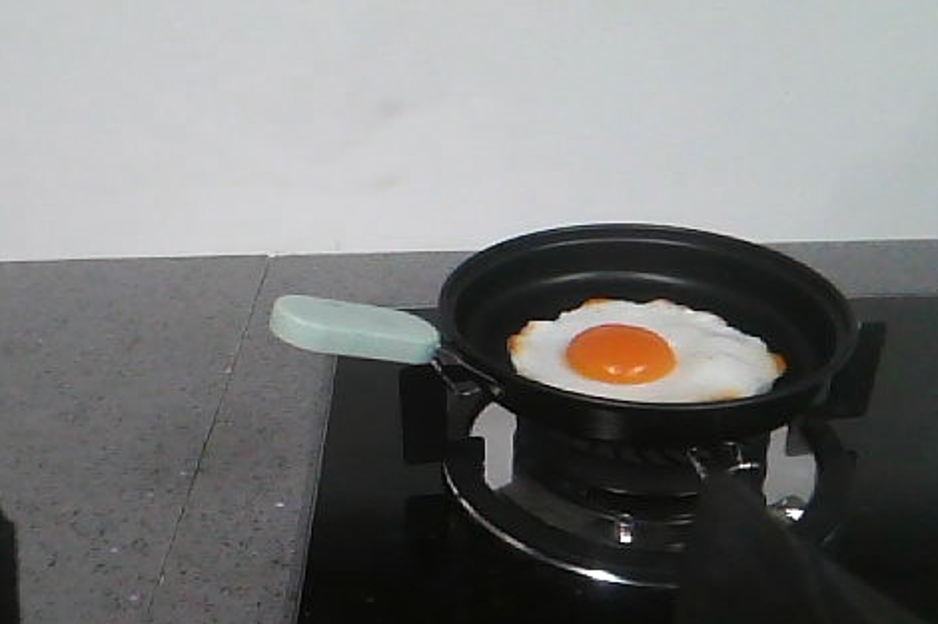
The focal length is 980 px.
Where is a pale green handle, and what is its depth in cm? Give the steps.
Pixel: (326, 325)
Opposite edges: (272, 318), (440, 342)
Span in pixels = √((440 − 272)² + (342 − 318)²) = 170 px
Actual span ≈ 6.4 cm
Depth = focal length × actual span / span in pixels = 980 × 6.4 / 170 = 36.9 cm
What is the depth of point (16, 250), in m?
0.708
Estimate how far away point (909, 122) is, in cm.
64.9
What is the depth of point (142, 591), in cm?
39.7
